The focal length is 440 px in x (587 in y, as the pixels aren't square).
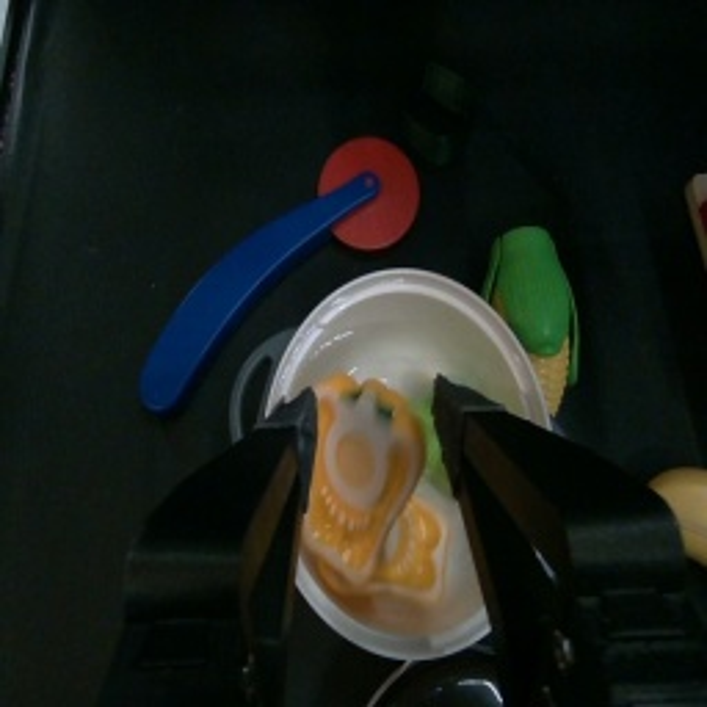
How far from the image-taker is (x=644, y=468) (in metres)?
0.190

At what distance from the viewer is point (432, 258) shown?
21.3 centimetres

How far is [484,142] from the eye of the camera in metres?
0.232

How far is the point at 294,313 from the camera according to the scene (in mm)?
208

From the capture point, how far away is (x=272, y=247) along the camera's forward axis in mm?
208

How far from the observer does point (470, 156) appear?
229 mm

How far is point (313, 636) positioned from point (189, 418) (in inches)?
3.54

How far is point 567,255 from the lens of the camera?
0.215 m

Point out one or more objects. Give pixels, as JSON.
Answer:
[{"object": "corn cob", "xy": [534, 299]}, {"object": "red disc", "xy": [385, 219]}, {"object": "pot", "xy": [443, 354]}]

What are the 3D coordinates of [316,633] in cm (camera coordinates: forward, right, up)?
(17.8, -1.6, -8.7)

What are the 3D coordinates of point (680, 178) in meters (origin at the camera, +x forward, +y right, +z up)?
(0.226, 0.171, 0.069)

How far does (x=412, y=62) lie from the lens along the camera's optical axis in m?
0.245
